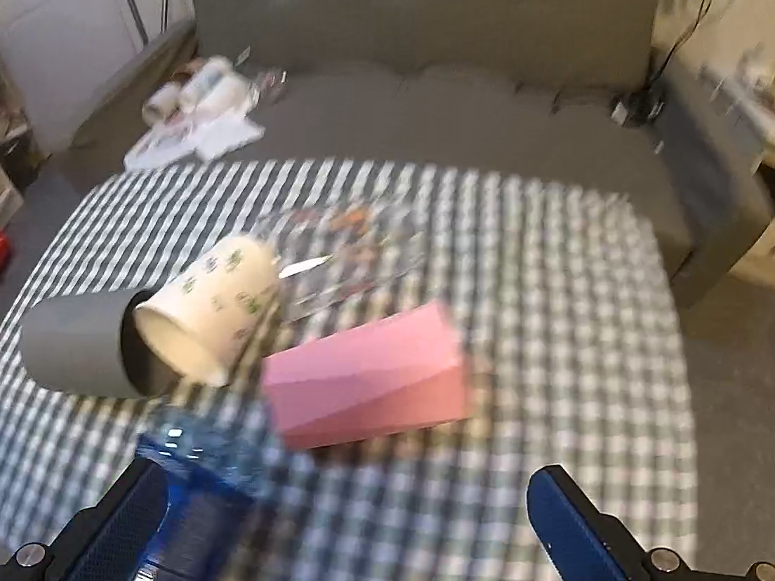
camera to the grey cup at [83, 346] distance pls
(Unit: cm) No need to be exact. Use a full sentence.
Looking through the camera, the grey cup at [83, 346] is about 22 centimeters away.
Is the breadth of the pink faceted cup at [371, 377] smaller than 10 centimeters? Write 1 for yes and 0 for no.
1
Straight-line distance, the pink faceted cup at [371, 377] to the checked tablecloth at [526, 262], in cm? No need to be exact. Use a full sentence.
The pink faceted cup at [371, 377] and the checked tablecloth at [526, 262] sit about 17 centimeters from each other.
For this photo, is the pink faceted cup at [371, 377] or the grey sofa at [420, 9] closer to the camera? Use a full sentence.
Between the grey sofa at [420, 9] and the pink faceted cup at [371, 377], the nearer to the camera turns out to be the pink faceted cup.
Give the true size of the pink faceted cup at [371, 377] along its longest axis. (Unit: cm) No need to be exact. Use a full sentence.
At full length, the pink faceted cup at [371, 377] measures close to 10 centimeters.
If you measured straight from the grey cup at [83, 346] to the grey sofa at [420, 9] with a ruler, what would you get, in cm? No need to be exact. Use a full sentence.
The grey sofa at [420, 9] lies at a distance from the grey cup at [83, 346] of about 99 centimeters.
